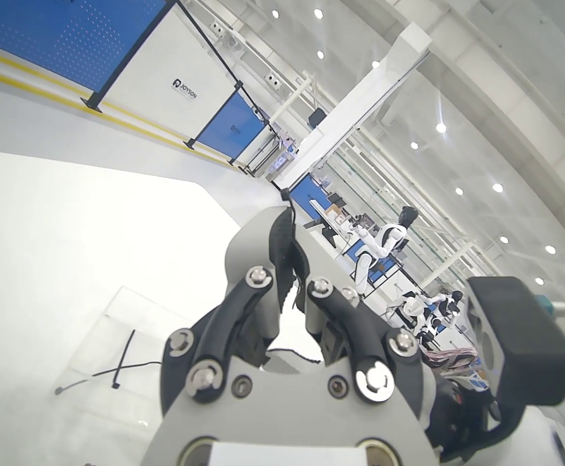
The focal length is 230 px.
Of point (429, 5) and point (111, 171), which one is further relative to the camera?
point (429, 5)

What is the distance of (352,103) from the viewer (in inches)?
166.62

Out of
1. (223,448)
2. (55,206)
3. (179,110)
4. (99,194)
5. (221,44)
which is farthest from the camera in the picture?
(221,44)

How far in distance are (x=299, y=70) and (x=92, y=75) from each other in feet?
15.80

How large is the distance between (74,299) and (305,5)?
20.094ft

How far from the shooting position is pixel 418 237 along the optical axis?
5.52 meters

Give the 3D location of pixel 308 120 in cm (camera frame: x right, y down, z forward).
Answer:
(64.6, -274.9, 547.1)

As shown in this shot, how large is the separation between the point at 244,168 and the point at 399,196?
389.8 cm

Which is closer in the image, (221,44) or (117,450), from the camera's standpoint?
(117,450)

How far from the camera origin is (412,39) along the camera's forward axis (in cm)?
320.2

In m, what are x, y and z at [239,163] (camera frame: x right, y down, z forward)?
(-0.864, -1.405, 4.597)

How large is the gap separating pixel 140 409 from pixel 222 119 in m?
3.61

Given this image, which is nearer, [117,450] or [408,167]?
[117,450]

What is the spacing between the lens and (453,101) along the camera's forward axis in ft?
12.72

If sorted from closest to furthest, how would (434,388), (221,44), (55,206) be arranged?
(434,388) < (55,206) < (221,44)

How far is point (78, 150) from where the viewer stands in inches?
57.49

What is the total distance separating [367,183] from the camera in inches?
230.60

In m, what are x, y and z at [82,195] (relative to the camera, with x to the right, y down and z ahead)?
(-0.293, -0.054, 0.331)

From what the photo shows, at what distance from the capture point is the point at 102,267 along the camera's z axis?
278 mm

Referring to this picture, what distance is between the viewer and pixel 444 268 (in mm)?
5181

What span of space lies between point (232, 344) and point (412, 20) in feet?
16.12

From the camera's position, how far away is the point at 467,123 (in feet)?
12.73

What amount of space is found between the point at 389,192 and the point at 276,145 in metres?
3.09
